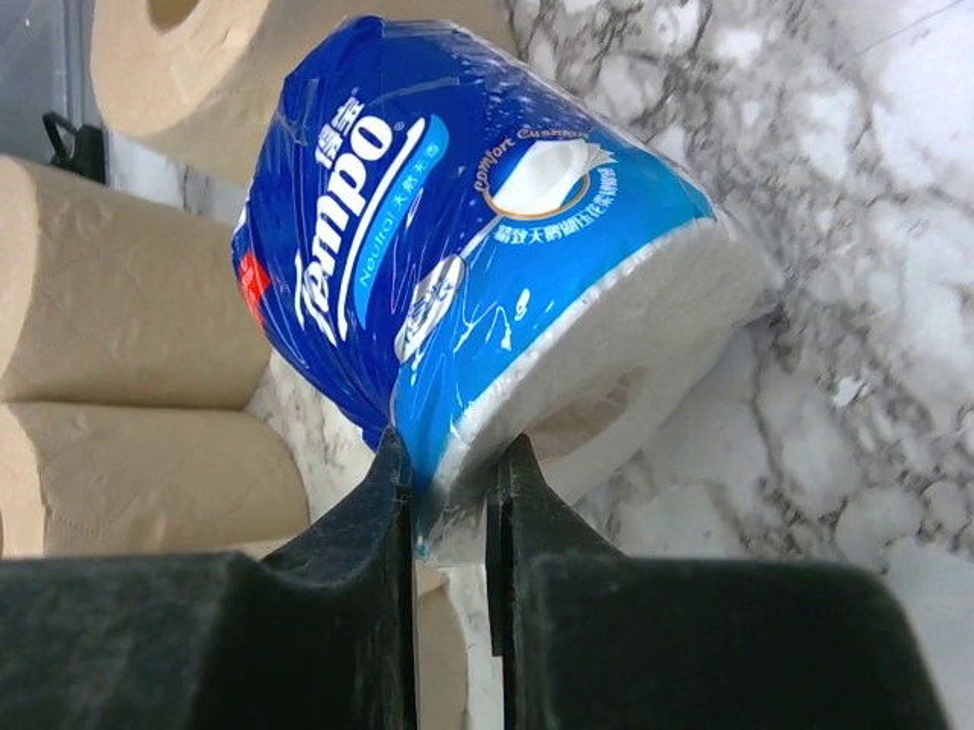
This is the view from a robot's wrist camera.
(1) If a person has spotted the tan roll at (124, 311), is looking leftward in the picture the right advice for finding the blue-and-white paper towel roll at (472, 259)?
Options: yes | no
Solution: no
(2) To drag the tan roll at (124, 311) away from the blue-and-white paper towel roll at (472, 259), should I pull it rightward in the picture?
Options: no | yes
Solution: no
